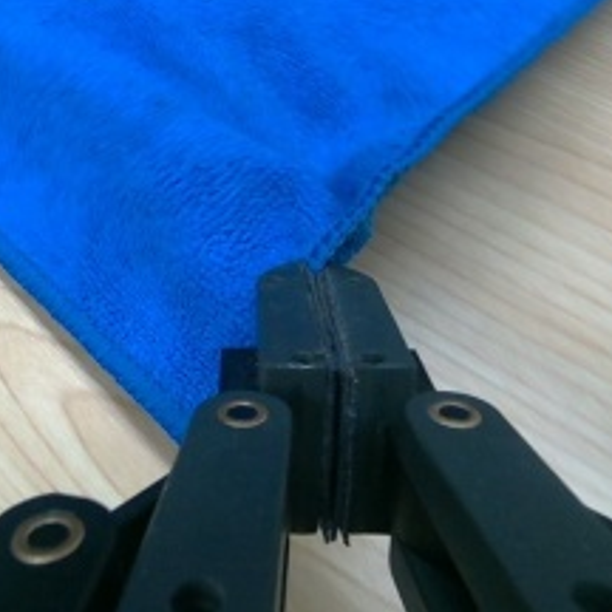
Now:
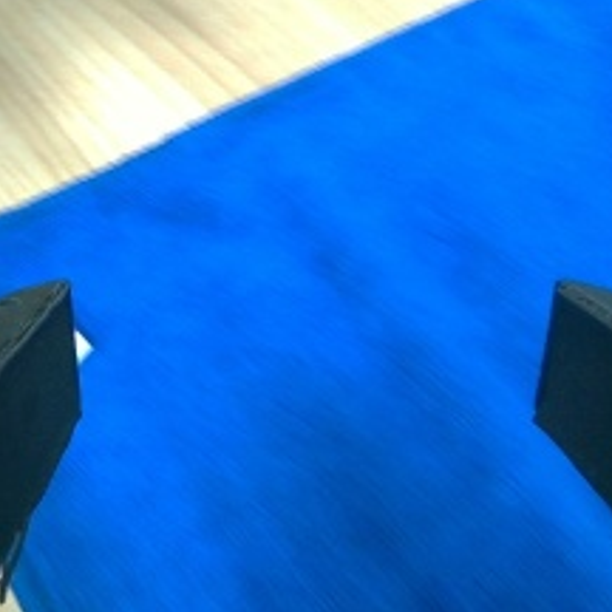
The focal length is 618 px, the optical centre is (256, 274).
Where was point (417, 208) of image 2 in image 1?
out of view
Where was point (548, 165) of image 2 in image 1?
out of view
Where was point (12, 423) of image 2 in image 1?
on the gripper
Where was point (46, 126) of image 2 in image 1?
out of view
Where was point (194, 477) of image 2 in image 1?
out of view
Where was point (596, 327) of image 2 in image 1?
on the gripper
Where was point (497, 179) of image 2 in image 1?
out of view
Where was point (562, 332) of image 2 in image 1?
on the gripper
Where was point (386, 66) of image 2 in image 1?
out of view
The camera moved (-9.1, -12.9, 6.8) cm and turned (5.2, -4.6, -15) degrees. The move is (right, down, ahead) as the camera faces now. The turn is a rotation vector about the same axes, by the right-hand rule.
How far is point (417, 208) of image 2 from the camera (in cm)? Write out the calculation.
In image 1: out of view, so can't triangulate
Estimated depth ≈ 18.2 cm
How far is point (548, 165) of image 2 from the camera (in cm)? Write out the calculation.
In image 1: out of view, so can't triangulate
Estimated depth ≈ 18.9 cm
